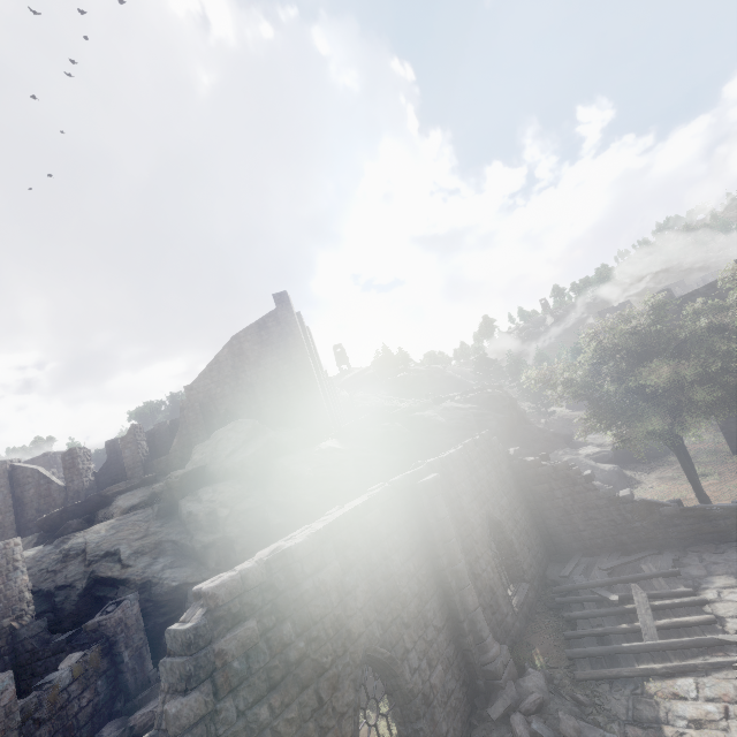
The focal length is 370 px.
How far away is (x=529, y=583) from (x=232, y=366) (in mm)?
25055

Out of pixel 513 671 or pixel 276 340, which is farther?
pixel 276 340

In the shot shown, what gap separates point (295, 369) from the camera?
30125 mm

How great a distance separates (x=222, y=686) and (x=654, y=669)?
36.3 ft

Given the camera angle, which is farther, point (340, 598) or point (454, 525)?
point (454, 525)

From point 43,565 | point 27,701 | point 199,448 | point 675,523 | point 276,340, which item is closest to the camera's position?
point 27,701

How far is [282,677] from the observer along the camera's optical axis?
21.3 ft

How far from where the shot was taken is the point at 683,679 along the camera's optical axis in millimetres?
9367

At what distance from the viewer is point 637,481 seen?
26297mm

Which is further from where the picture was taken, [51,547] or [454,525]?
[51,547]

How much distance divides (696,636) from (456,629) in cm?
677

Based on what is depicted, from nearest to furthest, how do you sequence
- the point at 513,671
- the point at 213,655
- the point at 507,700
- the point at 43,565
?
the point at 213,655
the point at 507,700
the point at 513,671
the point at 43,565

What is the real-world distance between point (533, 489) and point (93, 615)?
73.6 feet

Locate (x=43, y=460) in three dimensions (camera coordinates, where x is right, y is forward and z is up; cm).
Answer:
(-3940, 4462, -1109)

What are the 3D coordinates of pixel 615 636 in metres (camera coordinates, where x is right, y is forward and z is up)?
(7.57, 11.30, -8.21)

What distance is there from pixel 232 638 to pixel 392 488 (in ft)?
18.2

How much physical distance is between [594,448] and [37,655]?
117 ft

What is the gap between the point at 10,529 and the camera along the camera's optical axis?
2770 cm

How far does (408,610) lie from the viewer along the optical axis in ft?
30.8

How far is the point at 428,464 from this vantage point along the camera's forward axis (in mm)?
12727

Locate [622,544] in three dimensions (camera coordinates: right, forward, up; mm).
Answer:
(11326, 16438, -7833)

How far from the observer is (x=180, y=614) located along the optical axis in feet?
57.9

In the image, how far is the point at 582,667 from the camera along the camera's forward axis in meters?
10.7
